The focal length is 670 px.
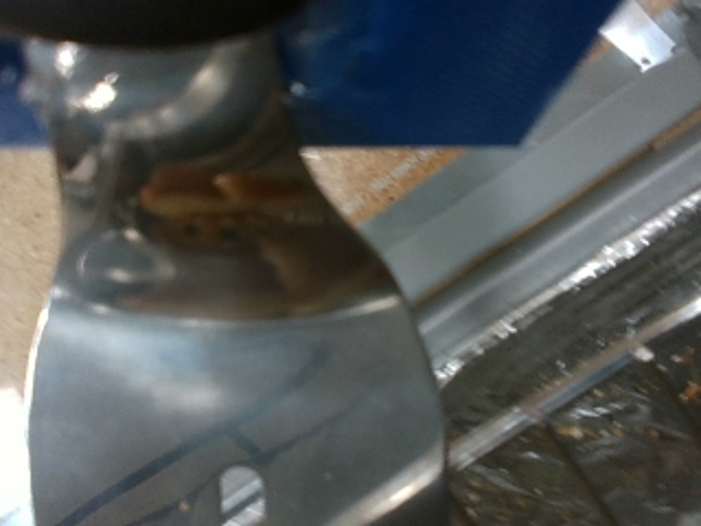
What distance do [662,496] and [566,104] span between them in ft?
0.343

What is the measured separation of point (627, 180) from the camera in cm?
14.8

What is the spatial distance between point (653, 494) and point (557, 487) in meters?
0.025

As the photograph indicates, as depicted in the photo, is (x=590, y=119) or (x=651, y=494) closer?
(x=590, y=119)

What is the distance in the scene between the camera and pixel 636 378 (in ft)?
0.548

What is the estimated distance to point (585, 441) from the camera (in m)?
0.172

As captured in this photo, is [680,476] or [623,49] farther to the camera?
[680,476]

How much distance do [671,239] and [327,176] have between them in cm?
7.8

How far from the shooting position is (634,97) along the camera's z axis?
0.152 metres

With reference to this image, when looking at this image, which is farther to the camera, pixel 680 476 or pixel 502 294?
pixel 680 476

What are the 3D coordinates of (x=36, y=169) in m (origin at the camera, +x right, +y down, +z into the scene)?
(-0.108, -0.030, 0.224)

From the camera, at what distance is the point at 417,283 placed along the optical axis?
0.530 ft

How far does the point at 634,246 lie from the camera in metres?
0.144

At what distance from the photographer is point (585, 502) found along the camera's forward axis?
177mm

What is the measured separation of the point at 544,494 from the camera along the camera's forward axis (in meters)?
0.176

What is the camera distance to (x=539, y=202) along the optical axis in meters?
0.156

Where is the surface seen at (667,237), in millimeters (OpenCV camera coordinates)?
(65, -5, 144)

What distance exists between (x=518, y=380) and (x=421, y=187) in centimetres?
5.0

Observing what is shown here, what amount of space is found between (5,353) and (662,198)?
217mm

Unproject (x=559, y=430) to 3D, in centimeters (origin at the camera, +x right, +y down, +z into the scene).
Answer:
(5.1, 4.3, 17.1)
